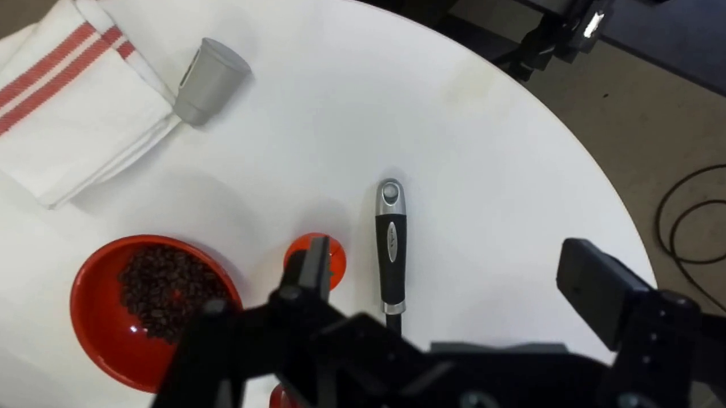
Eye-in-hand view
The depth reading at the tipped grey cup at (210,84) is fifteen inches.
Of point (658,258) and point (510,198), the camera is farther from point (658,258).
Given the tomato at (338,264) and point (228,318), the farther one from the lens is the tomato at (338,264).
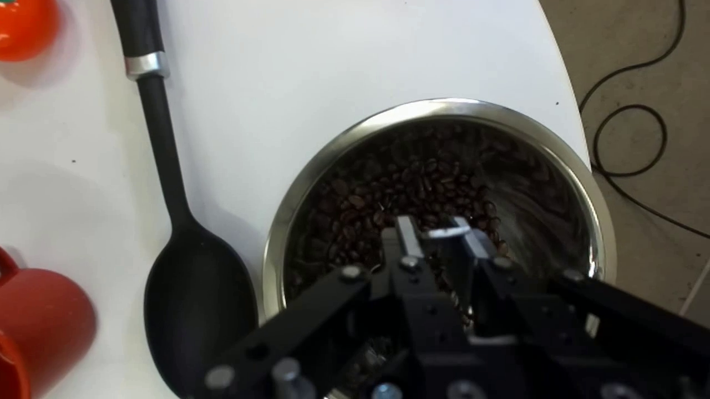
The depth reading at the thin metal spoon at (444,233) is six inches.
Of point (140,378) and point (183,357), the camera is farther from point (140,378).
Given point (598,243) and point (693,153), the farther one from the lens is point (693,153).
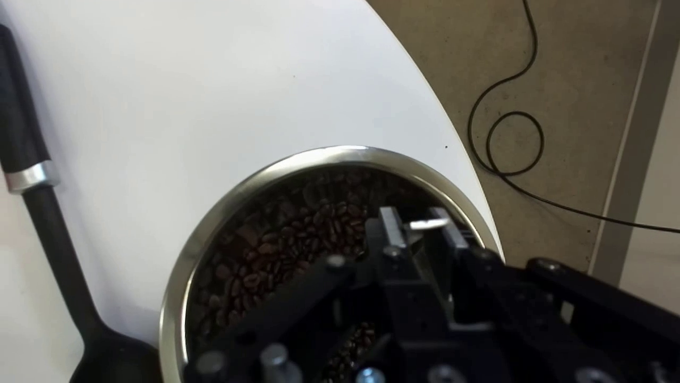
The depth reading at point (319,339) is four inches.
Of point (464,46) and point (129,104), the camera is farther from point (464,46).
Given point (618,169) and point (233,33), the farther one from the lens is point (618,169).
